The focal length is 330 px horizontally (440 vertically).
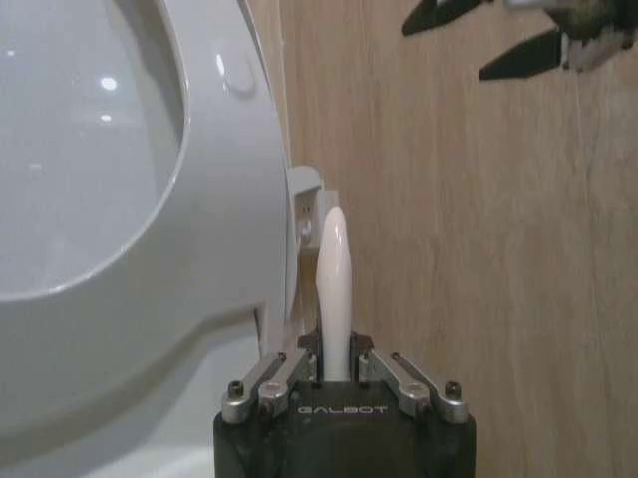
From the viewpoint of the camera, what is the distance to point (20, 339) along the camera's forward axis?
0.608 feet

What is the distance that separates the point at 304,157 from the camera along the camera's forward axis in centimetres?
72.0

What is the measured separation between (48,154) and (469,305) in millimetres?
481

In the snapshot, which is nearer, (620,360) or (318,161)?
(620,360)

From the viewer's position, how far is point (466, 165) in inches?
17.77

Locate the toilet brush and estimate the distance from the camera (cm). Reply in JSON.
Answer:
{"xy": [334, 283], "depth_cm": 18.5}

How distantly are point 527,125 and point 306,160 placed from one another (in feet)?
1.425

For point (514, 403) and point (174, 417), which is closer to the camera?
point (174, 417)

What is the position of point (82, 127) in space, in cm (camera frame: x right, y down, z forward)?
(-19.3, -7.1, 26.1)

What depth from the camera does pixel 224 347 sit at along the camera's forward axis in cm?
27.6

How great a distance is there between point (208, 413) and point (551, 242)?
1.299 feet

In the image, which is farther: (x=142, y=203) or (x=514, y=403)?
(x=514, y=403)

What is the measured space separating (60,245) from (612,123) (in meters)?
0.518

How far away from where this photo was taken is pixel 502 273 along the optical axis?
1.374 ft

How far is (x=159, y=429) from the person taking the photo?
0.249 meters

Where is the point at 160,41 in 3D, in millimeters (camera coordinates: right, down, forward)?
(-138, -133, 279)

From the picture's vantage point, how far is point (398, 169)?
1.765 feet

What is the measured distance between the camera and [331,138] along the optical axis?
0.656m
